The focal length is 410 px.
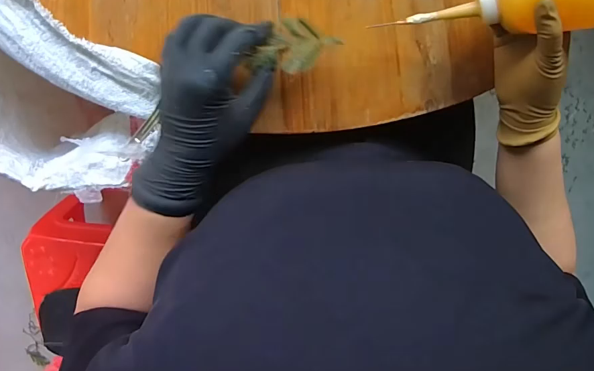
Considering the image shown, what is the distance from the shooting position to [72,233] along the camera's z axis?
0.712 m

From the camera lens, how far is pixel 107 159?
16.32 inches

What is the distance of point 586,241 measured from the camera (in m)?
1.395

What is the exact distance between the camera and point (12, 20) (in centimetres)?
35.1

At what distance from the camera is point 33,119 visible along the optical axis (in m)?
0.578

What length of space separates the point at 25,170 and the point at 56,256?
328 millimetres

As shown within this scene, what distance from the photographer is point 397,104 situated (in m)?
0.383

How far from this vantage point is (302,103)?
1.253ft

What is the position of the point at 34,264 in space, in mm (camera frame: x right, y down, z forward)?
(-514, 187, 703)

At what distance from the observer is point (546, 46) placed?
276 millimetres

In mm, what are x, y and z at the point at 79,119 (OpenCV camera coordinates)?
(-397, -109, 675)

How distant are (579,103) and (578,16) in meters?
1.116

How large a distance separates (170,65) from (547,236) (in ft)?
1.267

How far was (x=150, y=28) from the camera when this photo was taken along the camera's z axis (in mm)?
362

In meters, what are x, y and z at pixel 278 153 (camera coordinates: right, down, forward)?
(-0.020, -0.035, 0.446)
